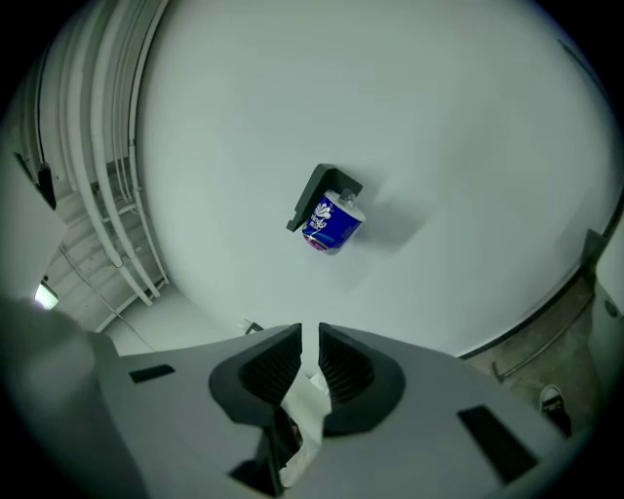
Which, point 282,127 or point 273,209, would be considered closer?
point 282,127

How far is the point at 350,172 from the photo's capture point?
1.041 ft

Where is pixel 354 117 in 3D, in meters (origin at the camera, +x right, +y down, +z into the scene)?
(0.093, -0.292, 0.249)

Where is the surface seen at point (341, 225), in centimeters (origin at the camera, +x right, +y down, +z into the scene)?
(5.5, -4.7, 26.3)

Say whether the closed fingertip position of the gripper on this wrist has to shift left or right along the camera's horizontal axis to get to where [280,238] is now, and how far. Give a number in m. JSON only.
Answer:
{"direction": "left", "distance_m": 0.101}

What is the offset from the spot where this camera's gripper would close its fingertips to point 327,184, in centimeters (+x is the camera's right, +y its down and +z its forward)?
(4.5, -21.5, 23.2)

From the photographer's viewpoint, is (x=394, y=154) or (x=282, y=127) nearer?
(x=394, y=154)

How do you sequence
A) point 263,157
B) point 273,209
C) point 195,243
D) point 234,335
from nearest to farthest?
point 263,157 < point 273,209 < point 195,243 < point 234,335

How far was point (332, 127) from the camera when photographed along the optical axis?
0.275 m

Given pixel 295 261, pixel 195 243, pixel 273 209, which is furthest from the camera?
pixel 195 243

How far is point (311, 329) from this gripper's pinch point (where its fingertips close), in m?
0.745

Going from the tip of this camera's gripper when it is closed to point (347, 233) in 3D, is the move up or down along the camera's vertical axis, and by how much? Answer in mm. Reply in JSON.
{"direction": "up", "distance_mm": 87}

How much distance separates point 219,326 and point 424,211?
91.39 inches

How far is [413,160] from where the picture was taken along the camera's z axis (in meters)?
0.250

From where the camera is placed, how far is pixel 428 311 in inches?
16.64

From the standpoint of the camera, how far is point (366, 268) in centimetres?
43.5

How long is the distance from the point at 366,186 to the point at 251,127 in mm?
365

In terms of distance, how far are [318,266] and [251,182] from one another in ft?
1.169

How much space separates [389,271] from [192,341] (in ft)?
7.892

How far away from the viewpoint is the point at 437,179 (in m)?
0.249

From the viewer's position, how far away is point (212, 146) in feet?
1.325

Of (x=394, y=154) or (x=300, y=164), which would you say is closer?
(x=394, y=154)

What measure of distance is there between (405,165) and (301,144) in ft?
0.813

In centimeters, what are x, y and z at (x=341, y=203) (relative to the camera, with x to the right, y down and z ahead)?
(5.7, -9.1, 26.8)

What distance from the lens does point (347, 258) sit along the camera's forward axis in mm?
443

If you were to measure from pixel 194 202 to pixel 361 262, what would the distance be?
787mm

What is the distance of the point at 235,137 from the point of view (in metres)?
0.362
